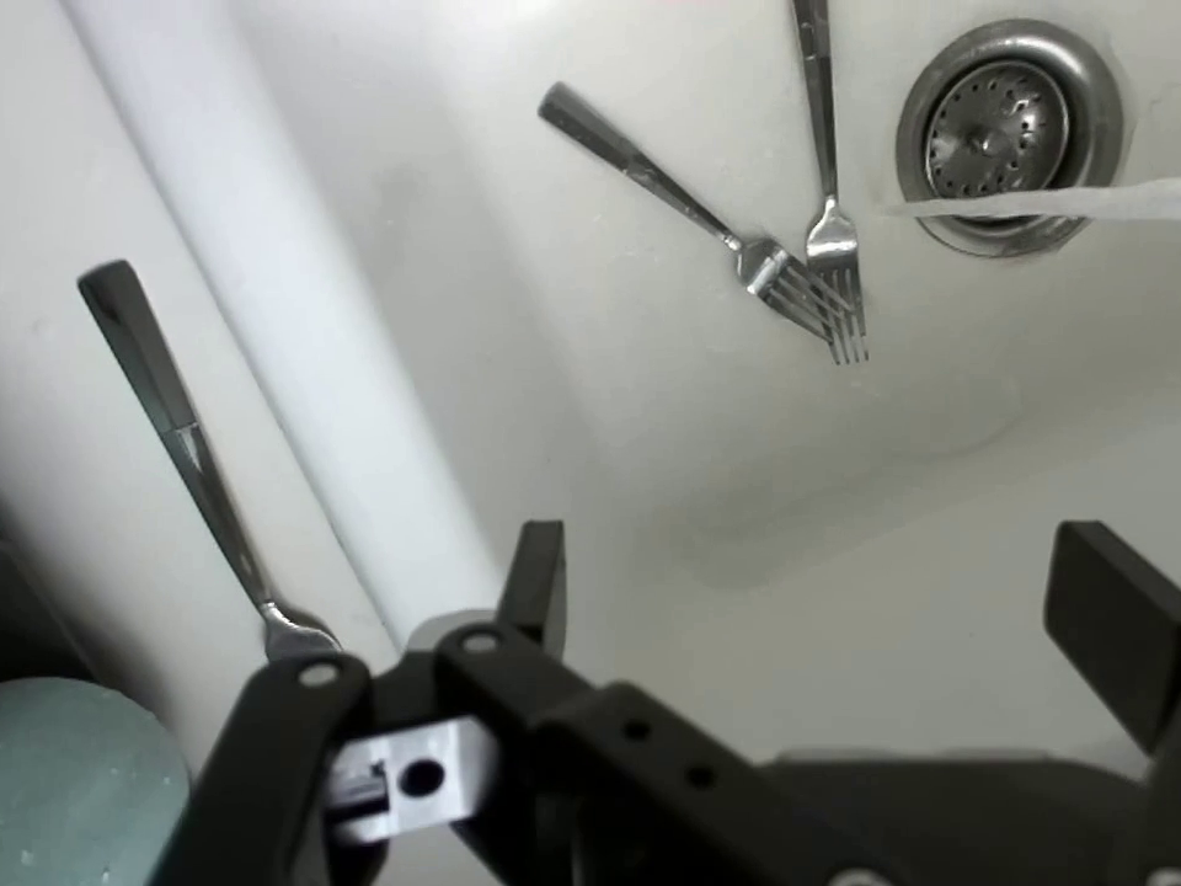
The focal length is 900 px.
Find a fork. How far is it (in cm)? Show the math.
Pixel: (779, 281)
Opposite edges: (547, 94), (838, 327)
Size in pixels = sqrt((838 - 547)**2 + (327 - 94)**2) = 373 px
Physical size ~ 18.7 cm
Depth = focal length * physical size / size in pixels = 900 * 18.7 / 373 = 45.1 cm
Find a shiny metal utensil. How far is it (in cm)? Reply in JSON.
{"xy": [112, 291], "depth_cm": 29.4}
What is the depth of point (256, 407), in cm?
30.3
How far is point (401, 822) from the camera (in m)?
0.115
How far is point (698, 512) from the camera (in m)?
0.484
